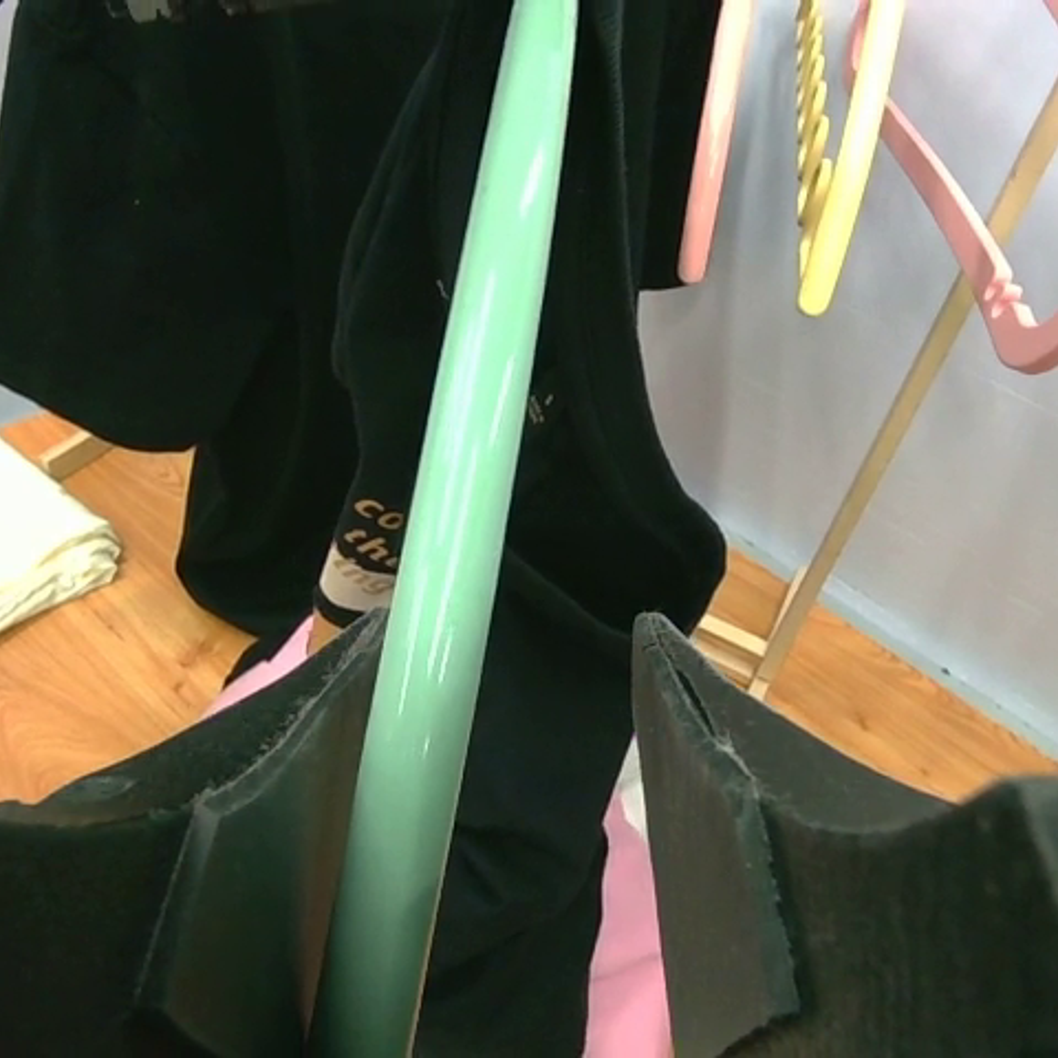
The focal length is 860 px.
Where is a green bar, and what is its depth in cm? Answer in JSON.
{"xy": [435, 644], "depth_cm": 10.1}
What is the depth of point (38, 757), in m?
0.533
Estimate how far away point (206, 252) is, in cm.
45.3
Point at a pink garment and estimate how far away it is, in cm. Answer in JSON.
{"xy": [627, 981], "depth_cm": 39.0}
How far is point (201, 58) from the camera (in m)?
0.401
